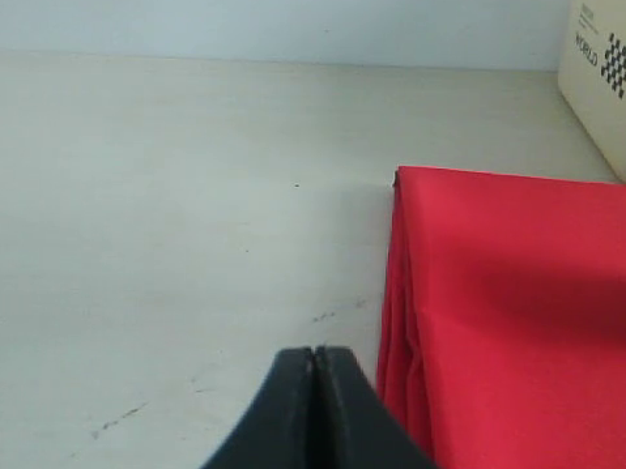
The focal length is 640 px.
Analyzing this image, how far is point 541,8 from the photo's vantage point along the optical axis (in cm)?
61.4

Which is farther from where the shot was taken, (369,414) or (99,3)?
(99,3)

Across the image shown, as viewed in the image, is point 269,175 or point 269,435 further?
point 269,175

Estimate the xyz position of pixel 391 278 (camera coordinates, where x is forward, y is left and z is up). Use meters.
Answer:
(0.390, -0.047, -0.027)

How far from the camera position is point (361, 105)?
58.1cm

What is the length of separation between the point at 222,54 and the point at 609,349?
0.46 metres

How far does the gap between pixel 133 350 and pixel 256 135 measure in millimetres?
241

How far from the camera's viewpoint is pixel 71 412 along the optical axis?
0.31m

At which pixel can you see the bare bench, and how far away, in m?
(128,200), 0.449 m

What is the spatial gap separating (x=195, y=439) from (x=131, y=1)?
1.508 ft

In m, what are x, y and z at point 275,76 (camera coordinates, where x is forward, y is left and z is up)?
(0.621, 0.037, 0.153)

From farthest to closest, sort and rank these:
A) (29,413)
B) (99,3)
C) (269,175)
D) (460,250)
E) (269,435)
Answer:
(99,3), (269,175), (460,250), (29,413), (269,435)

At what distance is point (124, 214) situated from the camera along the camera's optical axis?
0.43m

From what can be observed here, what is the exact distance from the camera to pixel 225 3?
612mm

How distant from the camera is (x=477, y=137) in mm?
539

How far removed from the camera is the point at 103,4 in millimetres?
615

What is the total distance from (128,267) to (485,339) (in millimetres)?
213

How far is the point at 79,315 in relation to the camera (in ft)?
1.19
